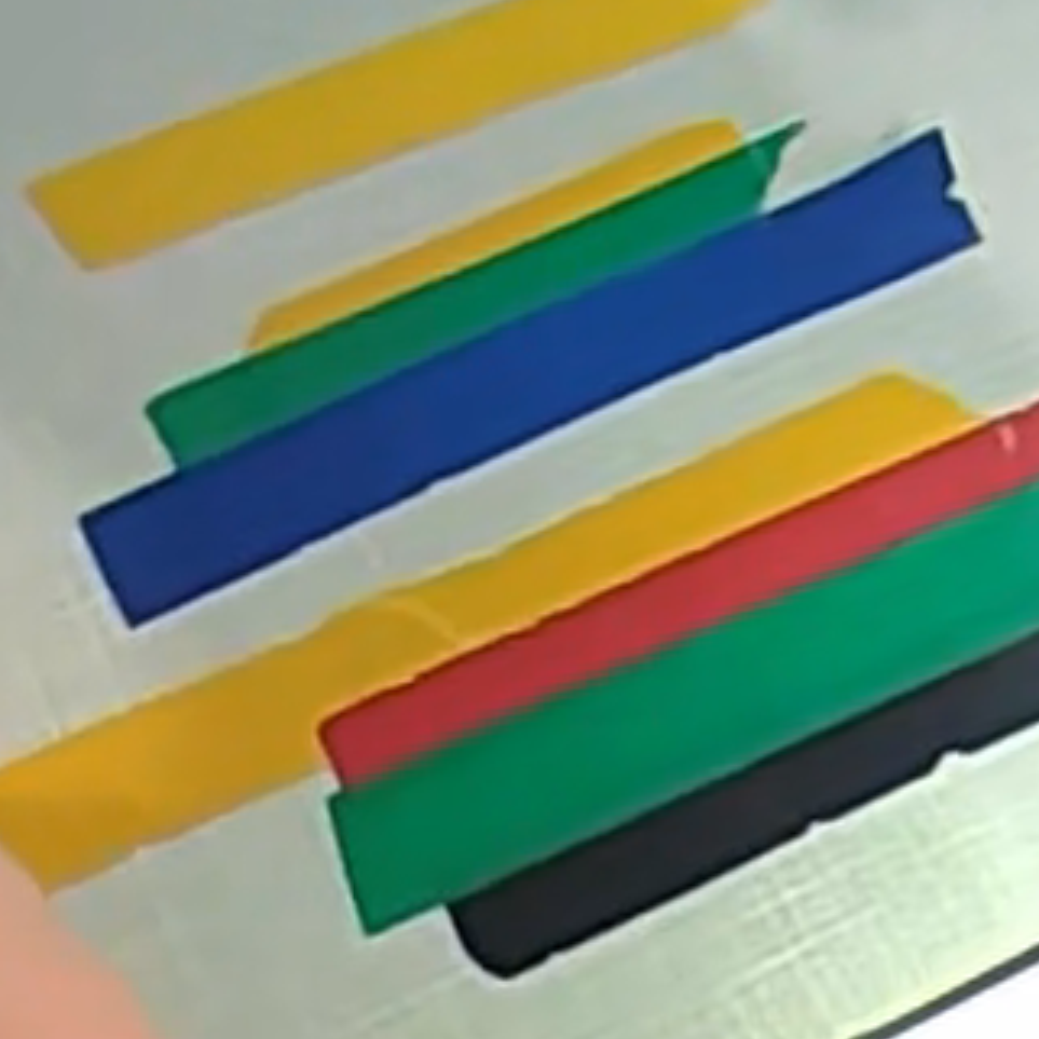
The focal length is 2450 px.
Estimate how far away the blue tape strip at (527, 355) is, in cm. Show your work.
Edge pixels: (103, 573), (956, 188)
Actual size ~ 11.9 cm
Size in pixels = sqrt((956 - 103)**2 + (573 - 188)**2) = 936 px
Distance = focal length * actual size / size in pixels = 2450 * 11.9 / 936 = 31.1 cm
